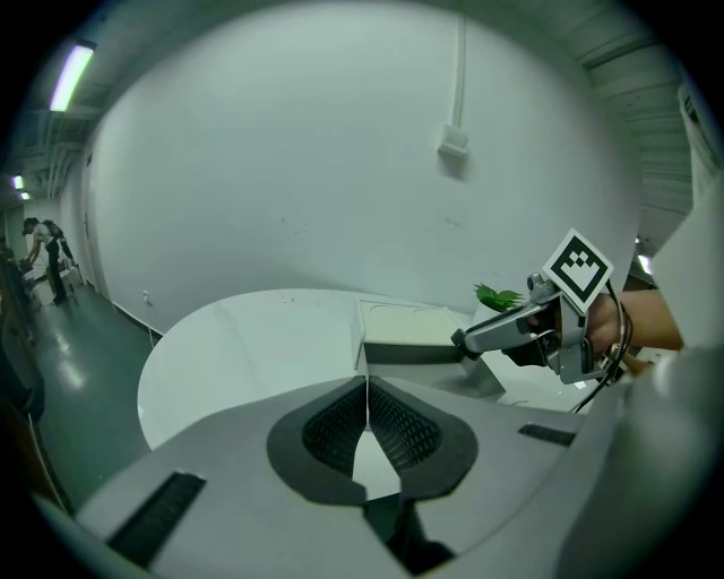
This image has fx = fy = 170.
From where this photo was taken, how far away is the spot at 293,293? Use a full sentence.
By my estimate, the spot at 293,293 is 0.520 m from the camera.
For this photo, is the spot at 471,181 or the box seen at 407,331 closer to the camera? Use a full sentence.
Comparing the spot at 471,181 with the box seen at 407,331, the nearer to the camera is the box seen at 407,331.
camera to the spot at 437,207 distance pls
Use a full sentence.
The distance from the camera to the spot at 437,207 comes out to 0.502 m.
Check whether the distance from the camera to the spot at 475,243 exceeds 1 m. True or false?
False
